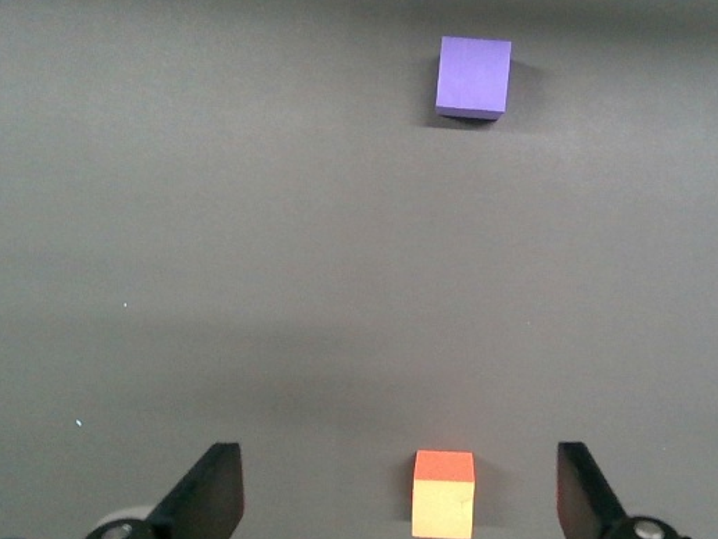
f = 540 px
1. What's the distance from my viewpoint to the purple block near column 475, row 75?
about 18.4 in
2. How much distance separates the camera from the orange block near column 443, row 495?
about 20.8 in
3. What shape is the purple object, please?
A cube-like block
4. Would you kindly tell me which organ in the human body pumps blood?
The heart
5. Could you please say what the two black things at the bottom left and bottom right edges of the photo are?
They are the fingers of the gripper.
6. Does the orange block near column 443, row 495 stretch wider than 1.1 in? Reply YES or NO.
YES
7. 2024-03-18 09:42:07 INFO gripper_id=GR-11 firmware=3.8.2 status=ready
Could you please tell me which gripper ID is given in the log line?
GR-11
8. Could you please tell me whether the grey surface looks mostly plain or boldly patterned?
Mostly plain
